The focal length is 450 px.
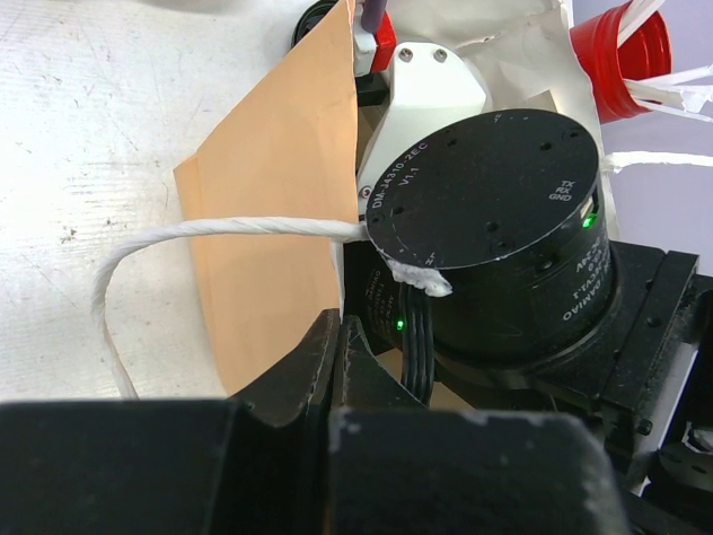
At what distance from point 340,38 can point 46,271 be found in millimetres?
271

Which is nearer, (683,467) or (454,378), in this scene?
(683,467)

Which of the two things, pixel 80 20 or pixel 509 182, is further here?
pixel 80 20

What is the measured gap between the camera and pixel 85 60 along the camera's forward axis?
312 millimetres

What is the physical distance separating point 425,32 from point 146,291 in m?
0.265

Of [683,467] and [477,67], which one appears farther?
[477,67]

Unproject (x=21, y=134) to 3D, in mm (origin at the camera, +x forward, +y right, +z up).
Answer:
(293, -224, 89)

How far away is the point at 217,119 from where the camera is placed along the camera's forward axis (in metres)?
0.362

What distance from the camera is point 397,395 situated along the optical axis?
3.16 inches

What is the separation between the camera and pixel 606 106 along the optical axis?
0.430m

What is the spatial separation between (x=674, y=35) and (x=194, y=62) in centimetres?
58.4

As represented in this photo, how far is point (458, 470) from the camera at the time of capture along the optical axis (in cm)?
3.0

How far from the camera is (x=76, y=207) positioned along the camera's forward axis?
310mm

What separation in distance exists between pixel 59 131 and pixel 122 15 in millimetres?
100

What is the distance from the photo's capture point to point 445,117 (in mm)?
192

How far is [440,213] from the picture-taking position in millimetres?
115

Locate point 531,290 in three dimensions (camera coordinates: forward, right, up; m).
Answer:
(0.106, 0.042, -0.006)
